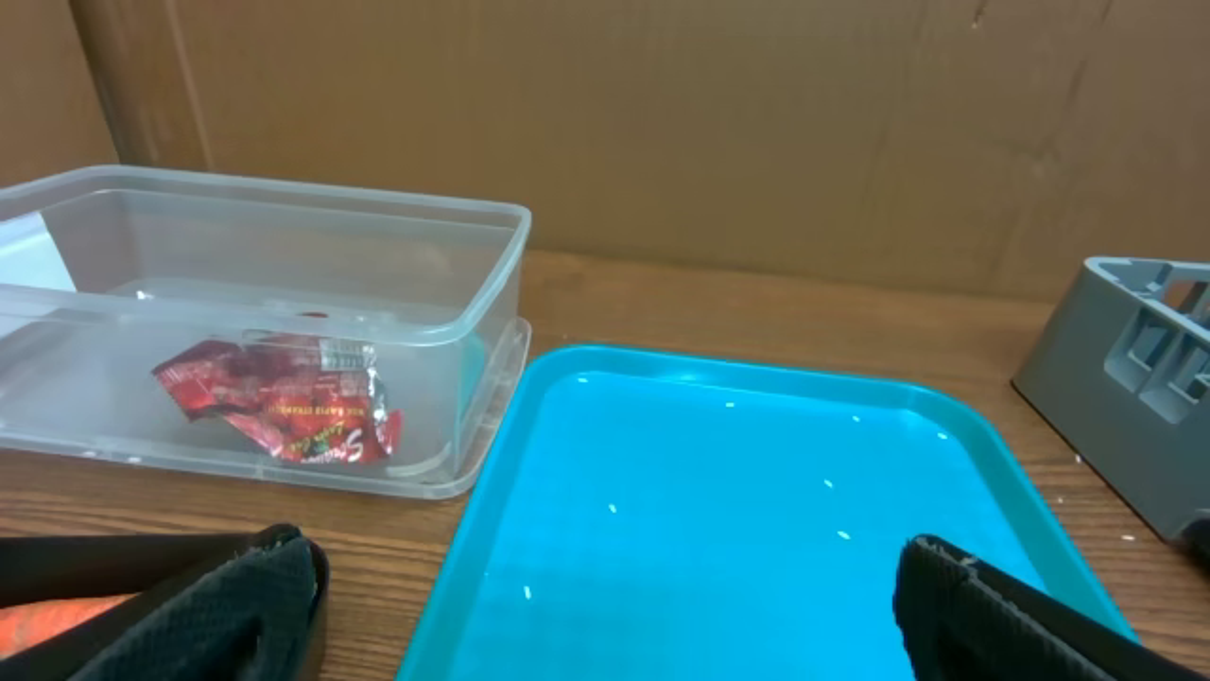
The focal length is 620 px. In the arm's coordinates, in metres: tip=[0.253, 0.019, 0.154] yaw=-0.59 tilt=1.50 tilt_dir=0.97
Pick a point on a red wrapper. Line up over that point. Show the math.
Red wrapper: at (309, 409)
Going straight down, the gripper lands: below the picture
Error right in the picture ≈ -0.137 m
Error up in the picture ≈ 0.181 m
Picture right, in the arm's axes = (cos(yaw), sin(yaw)) = (cos(-0.59), sin(-0.59)) = (0.831, -0.556)
Picture up, in the arm's axes = (-sin(yaw), cos(yaw)) = (0.556, 0.831)
Move = error right * picture right + error up * picture up = -0.137 * (0.831, -0.556) + 0.181 * (0.556, 0.831) = (-0.013, 0.227) m
Target = tip + move = (0.253, 0.019) + (-0.013, 0.227) = (0.240, 0.246) m
Length of the move = sqrt((-0.013)^2 + 0.227^2) = 0.227 m
Lined up to begin with (within 0.02 m)? 0.227 >= 0.02, so no
